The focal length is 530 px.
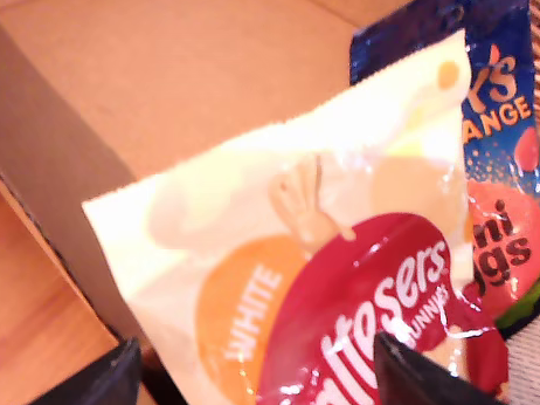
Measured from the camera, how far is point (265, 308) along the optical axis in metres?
0.14

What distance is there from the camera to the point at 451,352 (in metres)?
0.17

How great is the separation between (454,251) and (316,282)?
0.06 m

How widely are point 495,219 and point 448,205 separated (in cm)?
5.6

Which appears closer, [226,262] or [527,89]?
[226,262]

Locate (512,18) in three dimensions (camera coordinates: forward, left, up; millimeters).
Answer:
(205, -88, 67)

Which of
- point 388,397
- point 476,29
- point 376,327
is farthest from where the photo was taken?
point 476,29

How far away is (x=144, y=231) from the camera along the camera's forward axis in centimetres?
12.2

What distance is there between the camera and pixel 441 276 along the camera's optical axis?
0.17 meters

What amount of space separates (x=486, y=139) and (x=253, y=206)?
0.391 feet

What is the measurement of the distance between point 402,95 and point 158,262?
0.08 metres

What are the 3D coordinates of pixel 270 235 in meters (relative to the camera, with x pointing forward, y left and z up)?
(0.138, 0.000, -0.009)

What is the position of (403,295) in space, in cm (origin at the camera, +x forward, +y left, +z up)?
(16.1, -4.0, -2.8)

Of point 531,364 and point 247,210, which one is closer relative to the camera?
point 247,210

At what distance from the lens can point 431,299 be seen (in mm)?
168

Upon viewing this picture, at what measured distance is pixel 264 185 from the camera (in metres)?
0.14

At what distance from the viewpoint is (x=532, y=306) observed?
242mm

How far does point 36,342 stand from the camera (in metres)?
0.21

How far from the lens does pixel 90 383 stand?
0.10m

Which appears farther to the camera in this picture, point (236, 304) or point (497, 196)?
point (497, 196)

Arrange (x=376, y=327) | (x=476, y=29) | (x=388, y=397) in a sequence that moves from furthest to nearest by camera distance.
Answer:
(x=476, y=29)
(x=376, y=327)
(x=388, y=397)

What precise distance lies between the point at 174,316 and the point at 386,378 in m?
0.05

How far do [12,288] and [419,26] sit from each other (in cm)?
19.4
